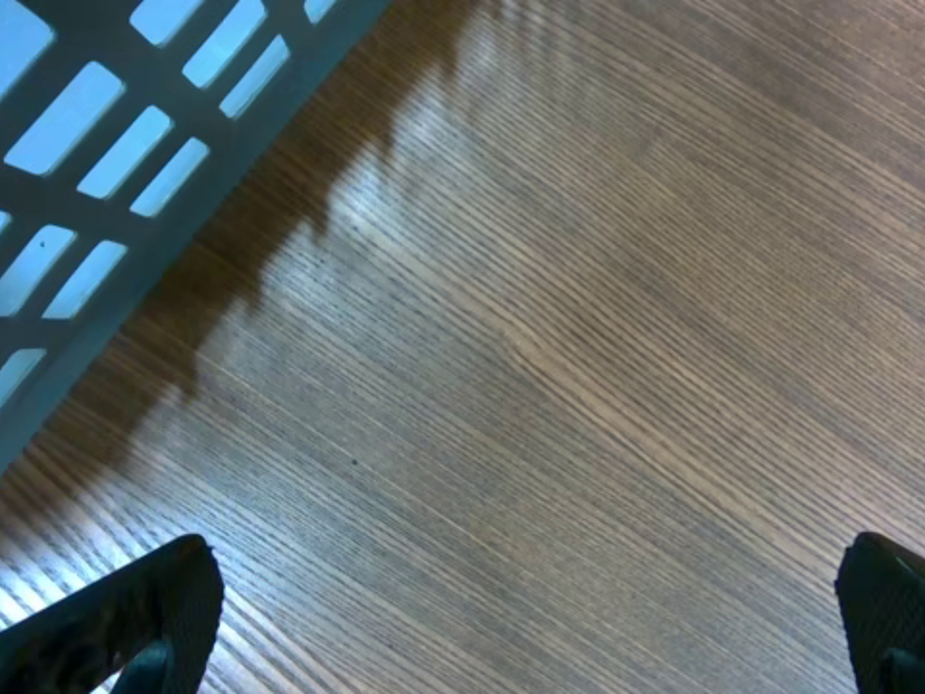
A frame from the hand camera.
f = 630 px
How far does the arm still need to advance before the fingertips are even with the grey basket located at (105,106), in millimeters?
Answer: 74
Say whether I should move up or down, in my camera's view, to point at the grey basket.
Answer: up
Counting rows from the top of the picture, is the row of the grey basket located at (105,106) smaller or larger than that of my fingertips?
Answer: smaller
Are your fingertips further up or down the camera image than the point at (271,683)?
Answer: up
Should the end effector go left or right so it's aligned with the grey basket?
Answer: left
